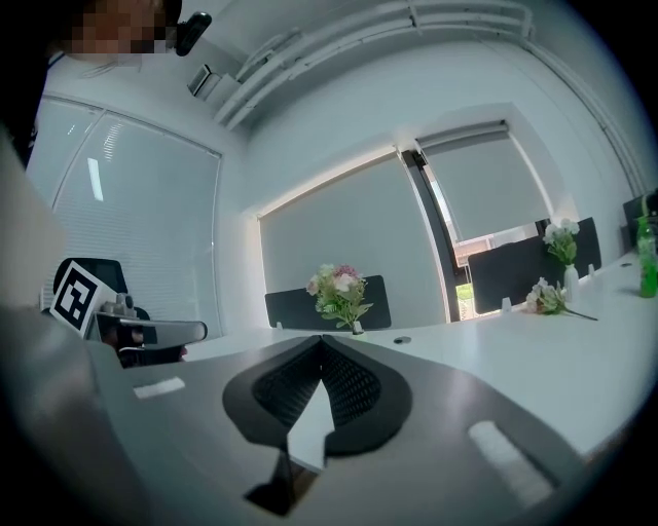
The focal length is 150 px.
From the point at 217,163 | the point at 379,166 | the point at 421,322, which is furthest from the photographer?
the point at 217,163

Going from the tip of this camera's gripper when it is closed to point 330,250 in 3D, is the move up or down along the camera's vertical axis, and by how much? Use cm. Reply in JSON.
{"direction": "up", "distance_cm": 11.9}

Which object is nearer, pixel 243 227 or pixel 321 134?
pixel 321 134

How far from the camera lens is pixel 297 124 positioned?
1.025 m

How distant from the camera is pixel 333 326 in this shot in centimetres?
75.6

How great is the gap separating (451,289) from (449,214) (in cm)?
39.7

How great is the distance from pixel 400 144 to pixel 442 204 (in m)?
0.451

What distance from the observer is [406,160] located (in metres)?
0.815

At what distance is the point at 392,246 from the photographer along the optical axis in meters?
0.793

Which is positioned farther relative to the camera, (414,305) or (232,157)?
(232,157)

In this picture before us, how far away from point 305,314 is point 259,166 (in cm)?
129.9

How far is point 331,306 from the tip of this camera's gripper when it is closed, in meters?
0.253

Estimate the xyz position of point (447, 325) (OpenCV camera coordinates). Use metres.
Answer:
(0.480, 0.259, 0.503)

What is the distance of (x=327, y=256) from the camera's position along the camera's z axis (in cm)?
98.1

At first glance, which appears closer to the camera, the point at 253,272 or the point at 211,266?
the point at 211,266

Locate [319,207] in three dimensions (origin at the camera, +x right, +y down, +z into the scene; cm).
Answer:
(-5.9, -37.0, 103.3)

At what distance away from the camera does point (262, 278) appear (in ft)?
4.215

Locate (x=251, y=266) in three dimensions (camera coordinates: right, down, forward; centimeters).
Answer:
(-64.1, 5.0, 122.2)

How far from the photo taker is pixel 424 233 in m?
0.718

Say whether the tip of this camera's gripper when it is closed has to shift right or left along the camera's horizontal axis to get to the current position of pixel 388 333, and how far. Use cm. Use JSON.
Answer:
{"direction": "right", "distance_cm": 26.2}

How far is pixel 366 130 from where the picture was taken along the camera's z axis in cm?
74.4

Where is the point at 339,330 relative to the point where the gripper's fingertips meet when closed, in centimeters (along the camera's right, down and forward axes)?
(6.7, 29.9, 63.4)

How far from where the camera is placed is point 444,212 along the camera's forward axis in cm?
74.3

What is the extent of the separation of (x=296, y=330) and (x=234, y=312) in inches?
20.36

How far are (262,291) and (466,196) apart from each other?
5.120ft

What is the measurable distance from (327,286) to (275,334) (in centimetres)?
71.4

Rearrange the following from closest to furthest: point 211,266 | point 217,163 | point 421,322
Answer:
1. point 421,322
2. point 211,266
3. point 217,163
